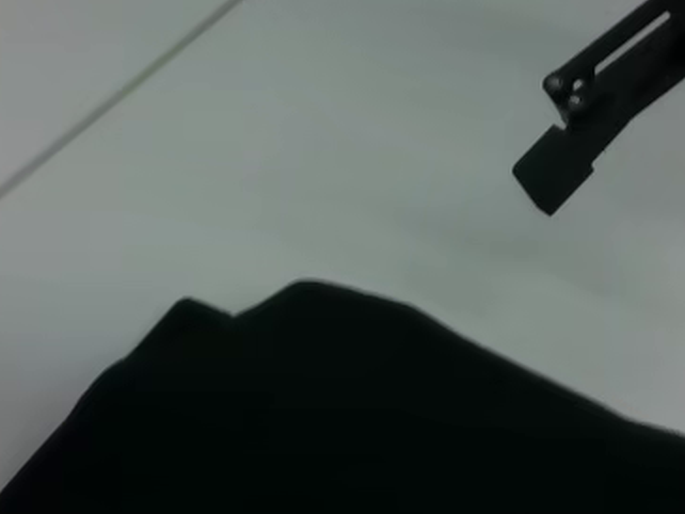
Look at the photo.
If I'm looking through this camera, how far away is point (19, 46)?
Depth: 55.9 centimeters.
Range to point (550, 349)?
Roughly 43.7 centimeters from the viewpoint.
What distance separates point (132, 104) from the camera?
Roughly 53.2 centimeters.
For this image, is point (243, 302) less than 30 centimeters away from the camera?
No.
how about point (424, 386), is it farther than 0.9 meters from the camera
No.
